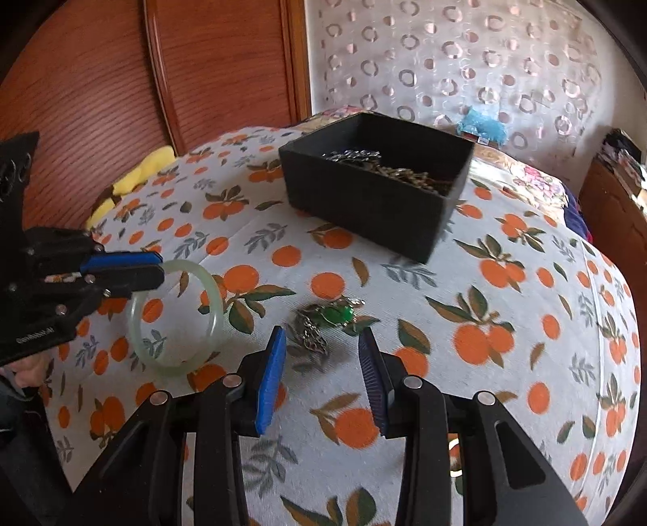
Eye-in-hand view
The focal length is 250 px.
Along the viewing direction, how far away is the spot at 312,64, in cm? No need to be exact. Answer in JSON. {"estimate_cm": 163}
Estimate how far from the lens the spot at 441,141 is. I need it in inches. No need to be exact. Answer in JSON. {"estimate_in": 8}
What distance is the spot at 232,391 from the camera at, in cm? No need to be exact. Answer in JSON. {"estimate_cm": 7}
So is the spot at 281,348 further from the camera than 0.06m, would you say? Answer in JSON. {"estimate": true}
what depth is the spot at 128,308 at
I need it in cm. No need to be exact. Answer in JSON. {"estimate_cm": 15}
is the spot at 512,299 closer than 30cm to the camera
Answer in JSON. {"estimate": true}
